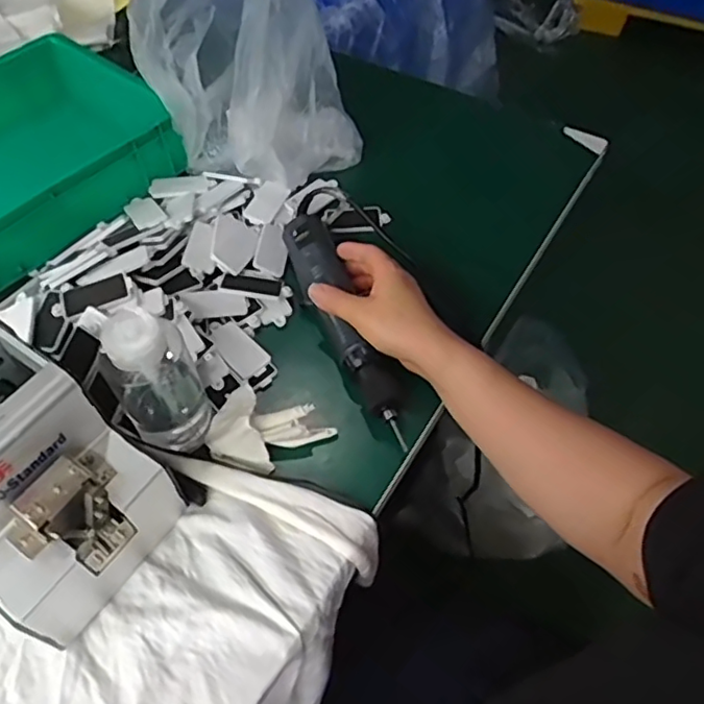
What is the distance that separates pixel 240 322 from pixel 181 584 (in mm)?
235

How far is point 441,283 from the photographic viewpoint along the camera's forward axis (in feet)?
3.560

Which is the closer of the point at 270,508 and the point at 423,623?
the point at 270,508

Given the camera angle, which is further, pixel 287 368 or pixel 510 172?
pixel 510 172

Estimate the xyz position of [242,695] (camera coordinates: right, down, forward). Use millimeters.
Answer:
(-73, 229, 429)

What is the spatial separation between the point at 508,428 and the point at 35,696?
37.9 cm

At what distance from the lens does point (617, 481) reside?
461mm

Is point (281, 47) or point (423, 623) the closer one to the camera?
point (281, 47)

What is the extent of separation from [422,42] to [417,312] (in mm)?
735

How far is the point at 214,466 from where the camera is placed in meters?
0.503

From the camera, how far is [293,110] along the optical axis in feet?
2.220

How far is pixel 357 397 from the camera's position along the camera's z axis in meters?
0.558

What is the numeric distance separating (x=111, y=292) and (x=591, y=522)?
0.435 metres

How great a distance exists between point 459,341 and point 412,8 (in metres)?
0.734

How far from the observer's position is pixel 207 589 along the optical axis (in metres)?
0.461

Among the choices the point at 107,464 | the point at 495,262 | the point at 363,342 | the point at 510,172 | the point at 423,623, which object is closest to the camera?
the point at 107,464

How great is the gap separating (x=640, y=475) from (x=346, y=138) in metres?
0.463

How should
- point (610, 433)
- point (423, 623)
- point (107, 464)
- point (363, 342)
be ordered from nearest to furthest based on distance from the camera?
point (107, 464) < point (610, 433) < point (363, 342) < point (423, 623)

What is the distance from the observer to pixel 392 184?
98.2 cm

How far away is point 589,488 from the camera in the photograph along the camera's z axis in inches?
18.29

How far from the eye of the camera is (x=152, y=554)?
0.480m

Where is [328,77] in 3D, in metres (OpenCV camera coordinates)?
(-0.027, -0.312, 0.704)

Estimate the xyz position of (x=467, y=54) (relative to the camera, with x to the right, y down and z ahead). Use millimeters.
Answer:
(227, -584, 1215)
